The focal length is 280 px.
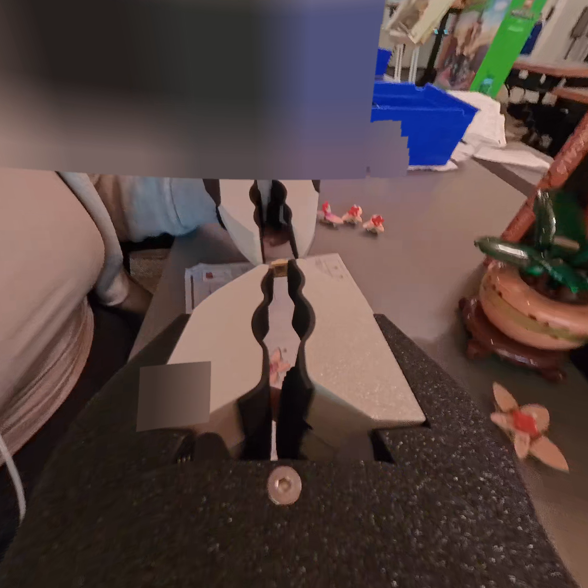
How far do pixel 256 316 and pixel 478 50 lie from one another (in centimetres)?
105.2

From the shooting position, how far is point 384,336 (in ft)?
0.28

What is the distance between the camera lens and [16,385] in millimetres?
199

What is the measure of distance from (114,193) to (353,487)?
1.256 ft

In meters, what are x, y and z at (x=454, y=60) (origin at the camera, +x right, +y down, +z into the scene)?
(0.469, -0.687, 0.838)

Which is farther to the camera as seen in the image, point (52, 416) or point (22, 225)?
point (52, 416)

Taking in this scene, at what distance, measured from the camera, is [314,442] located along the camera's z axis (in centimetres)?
19.3

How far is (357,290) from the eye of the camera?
30.2 cm

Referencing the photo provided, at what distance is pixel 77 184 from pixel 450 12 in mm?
1314

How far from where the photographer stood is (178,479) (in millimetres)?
50

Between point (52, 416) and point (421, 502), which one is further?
point (52, 416)

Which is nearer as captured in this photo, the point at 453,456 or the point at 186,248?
the point at 453,456

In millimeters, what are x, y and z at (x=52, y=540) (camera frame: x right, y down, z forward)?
(-39, 40, 46)

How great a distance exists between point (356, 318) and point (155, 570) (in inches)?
2.89

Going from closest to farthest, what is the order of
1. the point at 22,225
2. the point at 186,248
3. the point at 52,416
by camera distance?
the point at 22,225 → the point at 52,416 → the point at 186,248

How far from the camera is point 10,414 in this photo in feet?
0.67

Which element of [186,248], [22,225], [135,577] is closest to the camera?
[135,577]

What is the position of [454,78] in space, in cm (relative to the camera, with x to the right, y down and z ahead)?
(46.8, -62.9, 83.3)

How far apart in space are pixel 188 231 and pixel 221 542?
0.36 m

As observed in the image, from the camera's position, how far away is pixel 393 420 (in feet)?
0.21

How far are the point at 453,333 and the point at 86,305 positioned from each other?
0.38 meters

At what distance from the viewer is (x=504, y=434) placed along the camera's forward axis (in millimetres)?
209

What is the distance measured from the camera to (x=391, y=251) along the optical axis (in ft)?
1.19
